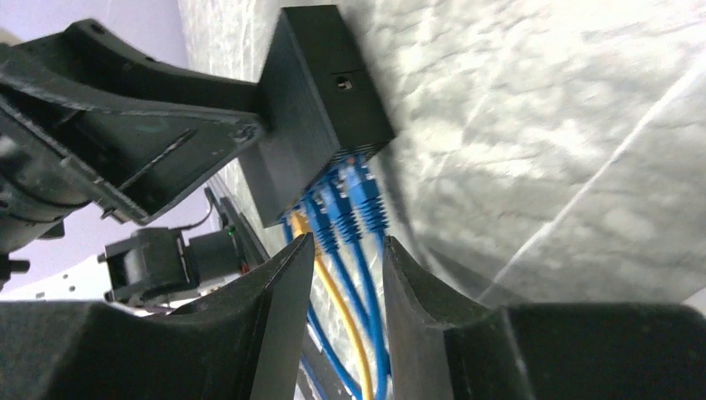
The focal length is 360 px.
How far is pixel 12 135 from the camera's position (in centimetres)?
16.8

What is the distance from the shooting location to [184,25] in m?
0.554

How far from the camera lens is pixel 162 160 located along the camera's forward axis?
19.1cm

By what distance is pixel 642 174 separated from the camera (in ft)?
0.257

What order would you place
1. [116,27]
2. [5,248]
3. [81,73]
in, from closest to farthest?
[81,73], [5,248], [116,27]

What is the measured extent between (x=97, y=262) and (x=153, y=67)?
28.5cm

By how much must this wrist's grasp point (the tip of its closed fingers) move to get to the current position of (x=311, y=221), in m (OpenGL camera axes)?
(-0.019, 0.007, -0.035)

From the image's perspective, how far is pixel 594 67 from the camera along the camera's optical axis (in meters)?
0.082

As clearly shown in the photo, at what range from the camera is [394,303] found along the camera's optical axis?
0.301 feet

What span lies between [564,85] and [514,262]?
2.14 inches

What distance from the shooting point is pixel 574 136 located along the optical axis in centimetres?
8.9

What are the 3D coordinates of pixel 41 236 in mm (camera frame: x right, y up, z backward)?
(-217, -26, -243)

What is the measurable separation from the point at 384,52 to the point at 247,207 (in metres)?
0.339

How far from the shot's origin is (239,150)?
0.194 m

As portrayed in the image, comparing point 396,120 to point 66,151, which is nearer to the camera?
point 396,120

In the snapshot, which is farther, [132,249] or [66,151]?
[132,249]

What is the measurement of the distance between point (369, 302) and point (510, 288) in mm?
74

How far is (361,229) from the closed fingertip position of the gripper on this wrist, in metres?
0.039

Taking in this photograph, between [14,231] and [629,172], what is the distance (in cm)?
30.5

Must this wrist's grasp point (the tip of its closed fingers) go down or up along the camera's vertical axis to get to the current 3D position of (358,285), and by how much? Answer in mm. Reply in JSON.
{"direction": "down", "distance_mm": 32}

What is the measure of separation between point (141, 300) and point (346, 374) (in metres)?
0.267

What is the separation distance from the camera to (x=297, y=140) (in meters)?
0.168

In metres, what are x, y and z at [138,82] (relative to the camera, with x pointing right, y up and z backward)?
(-0.135, 0.071, -0.218)

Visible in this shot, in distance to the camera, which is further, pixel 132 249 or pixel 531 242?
pixel 132 249

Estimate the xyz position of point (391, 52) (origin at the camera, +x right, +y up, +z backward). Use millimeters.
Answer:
(13, 57, -142)

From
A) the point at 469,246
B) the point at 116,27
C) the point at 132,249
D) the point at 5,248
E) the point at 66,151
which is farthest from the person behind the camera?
the point at 116,27

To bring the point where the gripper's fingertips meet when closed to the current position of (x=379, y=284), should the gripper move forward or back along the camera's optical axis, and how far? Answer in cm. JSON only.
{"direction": "forward", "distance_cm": 4.2}
